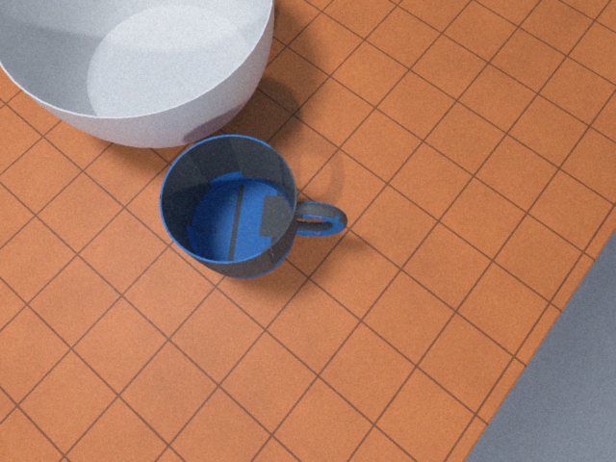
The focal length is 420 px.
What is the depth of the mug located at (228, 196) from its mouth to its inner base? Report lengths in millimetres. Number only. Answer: 60
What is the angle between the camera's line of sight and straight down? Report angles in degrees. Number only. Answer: 17
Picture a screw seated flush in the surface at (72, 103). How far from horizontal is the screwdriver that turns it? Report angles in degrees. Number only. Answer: 26
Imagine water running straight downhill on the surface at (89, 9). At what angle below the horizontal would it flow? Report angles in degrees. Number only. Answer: 64
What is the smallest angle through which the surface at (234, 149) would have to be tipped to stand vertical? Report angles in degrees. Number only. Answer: 1
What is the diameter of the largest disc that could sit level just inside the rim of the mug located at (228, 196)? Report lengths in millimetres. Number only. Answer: 76
